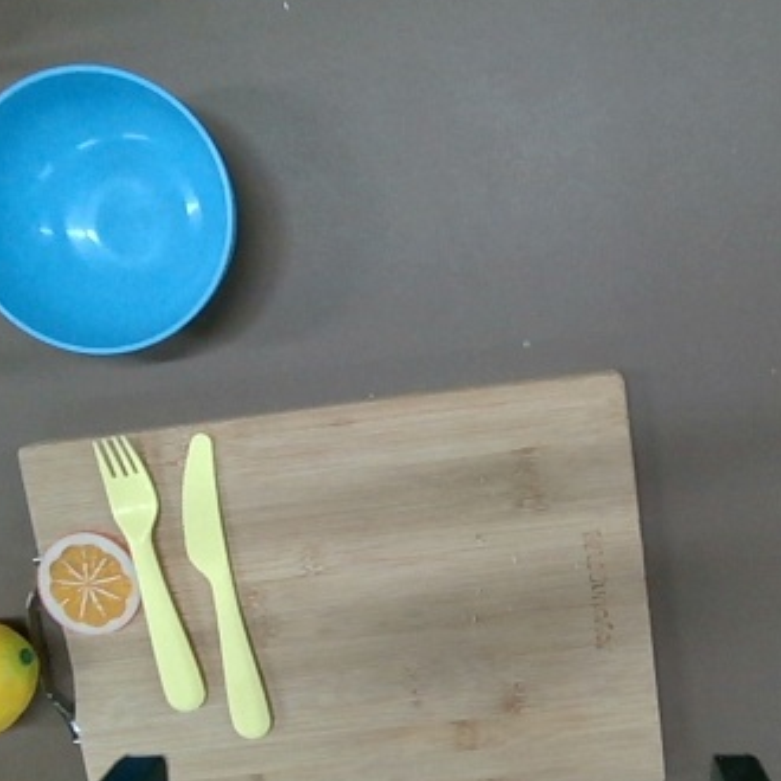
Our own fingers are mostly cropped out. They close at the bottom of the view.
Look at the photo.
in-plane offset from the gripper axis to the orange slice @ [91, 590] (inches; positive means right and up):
(-8.5, -2.2)
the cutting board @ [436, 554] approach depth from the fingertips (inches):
13.2
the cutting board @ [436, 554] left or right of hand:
left
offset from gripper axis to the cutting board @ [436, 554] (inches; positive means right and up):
(-1.0, -1.4)
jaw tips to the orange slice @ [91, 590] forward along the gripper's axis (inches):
13.2
